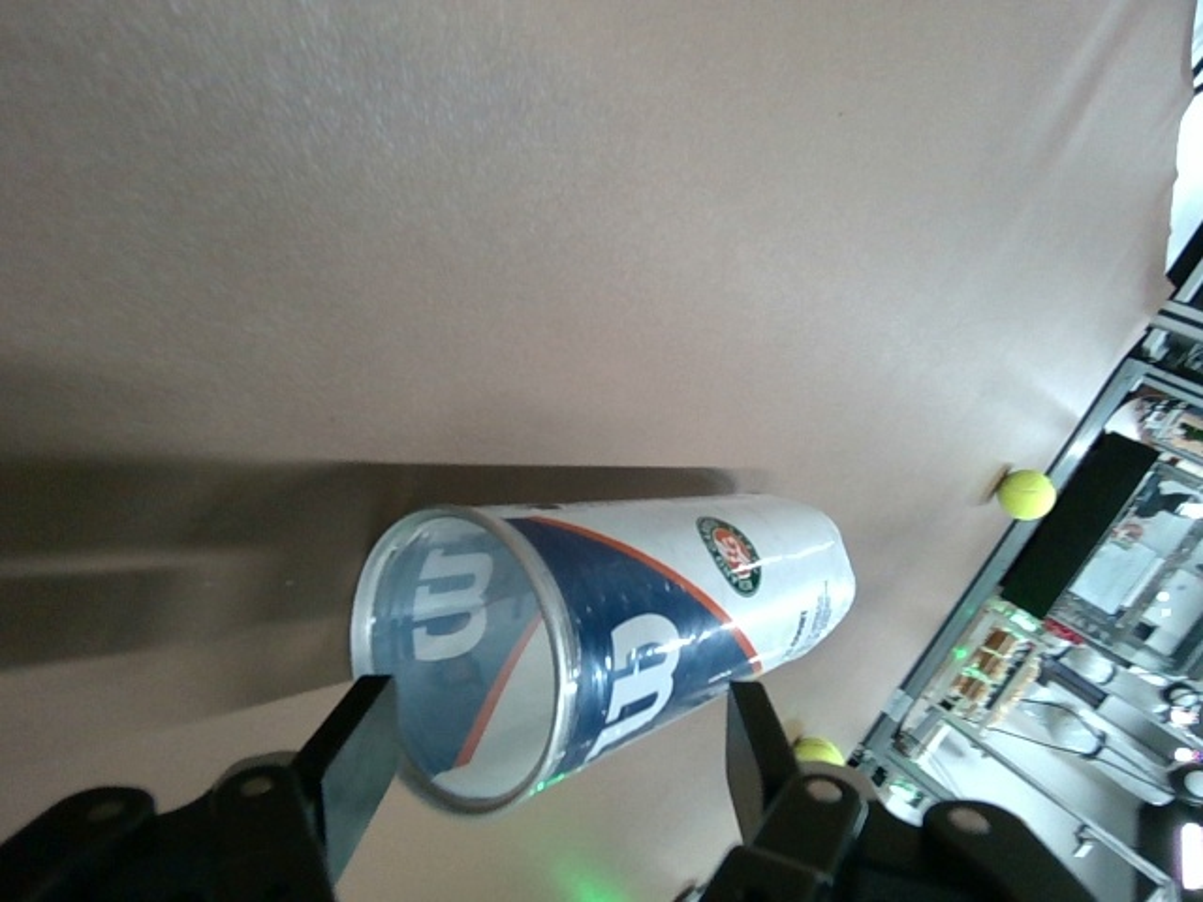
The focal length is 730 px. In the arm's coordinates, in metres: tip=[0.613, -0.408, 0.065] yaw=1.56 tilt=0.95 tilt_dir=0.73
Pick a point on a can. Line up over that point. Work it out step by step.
Can: at (611, 611)
Spot straight below the gripper: (561, 734)
Gap right in the image ≈ 0.023 m
Gap up in the image ≈ 0.017 m
Image right, in the arm's axes = (cos(yaw), sin(yaw)) = (cos(1.56), sin(1.56)) = (0.011, 1.000)
Image up, in the arm's axes = (-sin(yaw), cos(yaw)) = (-1.000, 0.011)
Move = gap right * image right + gap up * image up = 0.023 * (0.011, 1.000) + 0.017 * (-1.000, 0.011) = (-0.017, 0.023) m
New position = tip + move = (0.613, -0.408) + (-0.017, 0.023) = (0.596, -0.385) m
Distance to move = sqrt((-0.017)^2 + 0.023^2) = 0.029 m
Lined up already (within 0.02 m)? 0.029 >= 0.02, so no
